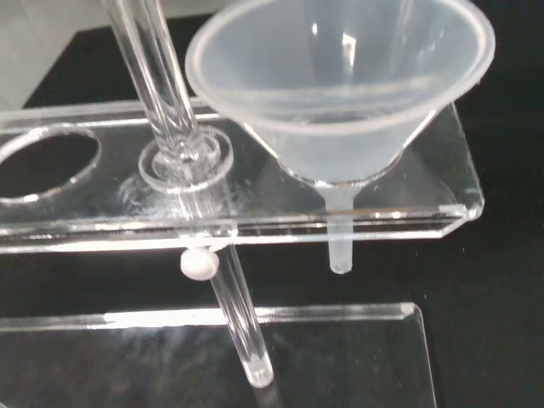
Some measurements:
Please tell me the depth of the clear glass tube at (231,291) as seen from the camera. 24.3 cm
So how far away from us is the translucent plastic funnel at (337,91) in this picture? 19.2 cm
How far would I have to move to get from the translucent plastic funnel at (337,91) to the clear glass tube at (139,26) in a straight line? 7.4 cm
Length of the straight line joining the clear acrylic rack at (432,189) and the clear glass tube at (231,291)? 11.7 cm
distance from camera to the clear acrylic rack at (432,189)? 16.0 cm
